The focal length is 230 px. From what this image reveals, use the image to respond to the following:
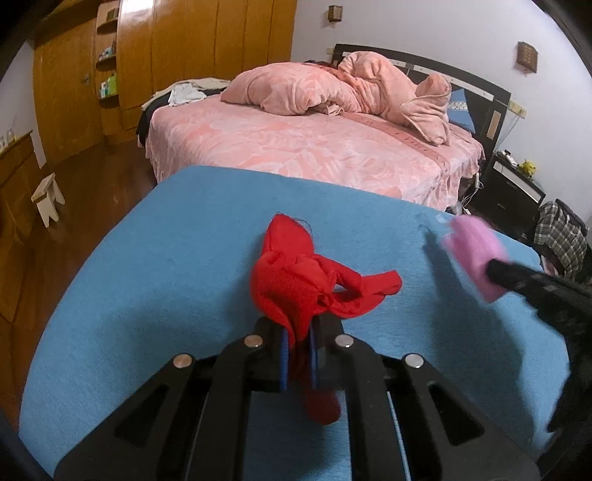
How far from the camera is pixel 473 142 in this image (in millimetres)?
1138

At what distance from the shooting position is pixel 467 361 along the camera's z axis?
4.62 inches

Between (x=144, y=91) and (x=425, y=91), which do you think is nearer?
(x=425, y=91)

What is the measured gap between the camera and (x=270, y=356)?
7.0 centimetres

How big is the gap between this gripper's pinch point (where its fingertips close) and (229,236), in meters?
0.094

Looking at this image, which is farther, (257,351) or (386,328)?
(386,328)

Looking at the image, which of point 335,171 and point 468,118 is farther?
point 468,118

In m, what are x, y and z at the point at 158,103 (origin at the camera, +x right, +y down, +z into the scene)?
(-0.773, -0.779, 0.903)

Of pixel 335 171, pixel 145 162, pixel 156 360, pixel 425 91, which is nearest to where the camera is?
pixel 156 360

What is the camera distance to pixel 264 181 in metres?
0.263

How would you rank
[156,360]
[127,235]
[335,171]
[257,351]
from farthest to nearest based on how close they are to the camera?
1. [335,171]
2. [127,235]
3. [156,360]
4. [257,351]

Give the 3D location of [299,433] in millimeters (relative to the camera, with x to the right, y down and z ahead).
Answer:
(1, 100, 89)

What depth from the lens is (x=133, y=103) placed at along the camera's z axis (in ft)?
5.358

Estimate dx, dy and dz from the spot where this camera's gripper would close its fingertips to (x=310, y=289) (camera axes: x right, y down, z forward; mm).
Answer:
(5, -16, -40)

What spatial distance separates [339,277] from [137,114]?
283.9 cm

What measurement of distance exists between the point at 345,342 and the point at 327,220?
15.5 cm

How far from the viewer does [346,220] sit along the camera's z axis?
0.722 ft

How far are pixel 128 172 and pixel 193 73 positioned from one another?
1466 mm

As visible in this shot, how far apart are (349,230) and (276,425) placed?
17.1 cm

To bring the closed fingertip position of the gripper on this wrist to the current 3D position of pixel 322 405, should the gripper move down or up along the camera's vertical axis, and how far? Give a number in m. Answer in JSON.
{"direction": "down", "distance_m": 0.041}

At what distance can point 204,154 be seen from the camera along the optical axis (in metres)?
0.443

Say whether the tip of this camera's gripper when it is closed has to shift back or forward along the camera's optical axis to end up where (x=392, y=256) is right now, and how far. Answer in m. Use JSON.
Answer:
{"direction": "forward", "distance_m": 0.059}

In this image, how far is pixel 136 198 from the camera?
121.5 centimetres

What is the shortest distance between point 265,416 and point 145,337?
3.58 inches

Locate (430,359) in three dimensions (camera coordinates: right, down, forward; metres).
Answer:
(0.091, 0.079, 0.122)

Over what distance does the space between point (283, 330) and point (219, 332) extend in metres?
0.067

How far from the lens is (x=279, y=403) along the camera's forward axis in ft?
0.332
